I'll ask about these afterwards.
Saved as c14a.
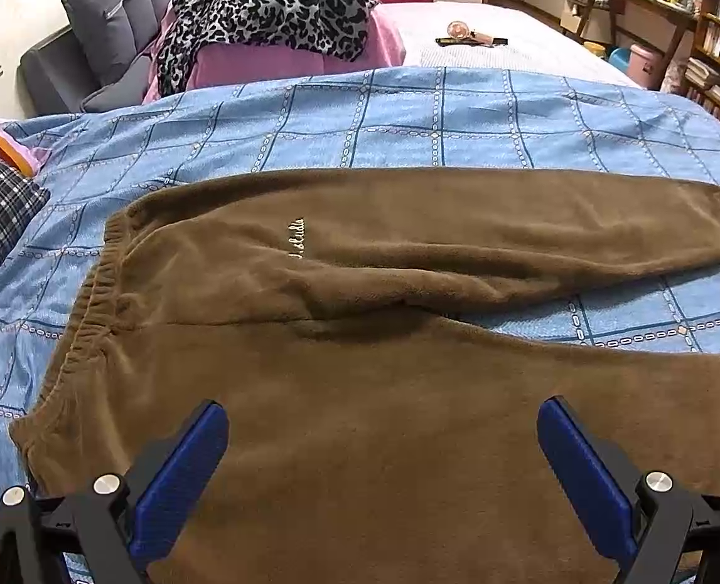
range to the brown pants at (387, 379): 30 cm
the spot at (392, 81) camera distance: 61 cm
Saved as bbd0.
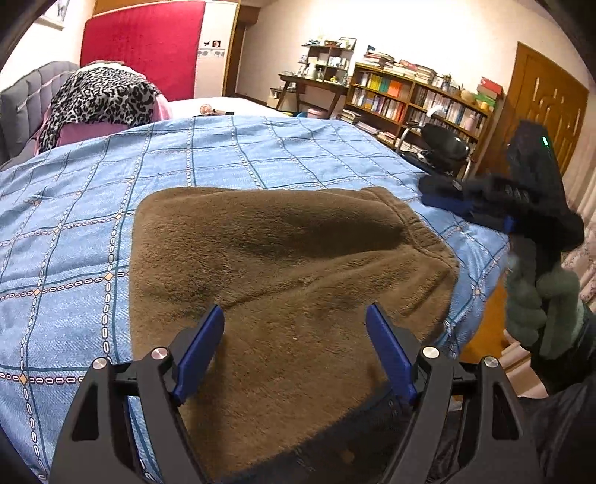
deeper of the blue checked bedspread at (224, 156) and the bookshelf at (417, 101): the bookshelf
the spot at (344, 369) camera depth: 12 cm
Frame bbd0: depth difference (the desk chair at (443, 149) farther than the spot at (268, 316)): 123 cm
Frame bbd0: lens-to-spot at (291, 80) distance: 271 cm
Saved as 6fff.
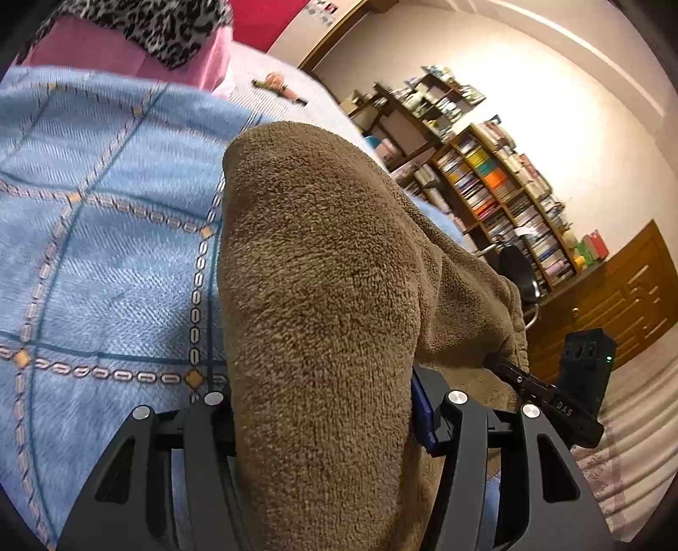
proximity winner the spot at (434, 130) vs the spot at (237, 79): the spot at (237, 79)
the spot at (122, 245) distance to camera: 15 cm
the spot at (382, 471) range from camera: 7 cm
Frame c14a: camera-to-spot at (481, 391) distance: 28 cm
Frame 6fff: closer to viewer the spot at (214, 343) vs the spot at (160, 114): the spot at (214, 343)
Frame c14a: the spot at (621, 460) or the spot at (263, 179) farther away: the spot at (263, 179)
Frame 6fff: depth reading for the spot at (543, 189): 146 cm
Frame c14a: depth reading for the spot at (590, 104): 57 cm
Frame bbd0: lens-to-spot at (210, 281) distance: 15 cm
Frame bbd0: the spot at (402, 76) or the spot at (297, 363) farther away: the spot at (402, 76)
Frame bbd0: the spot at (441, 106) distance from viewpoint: 150 cm
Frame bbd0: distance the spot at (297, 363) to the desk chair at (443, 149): 186 cm
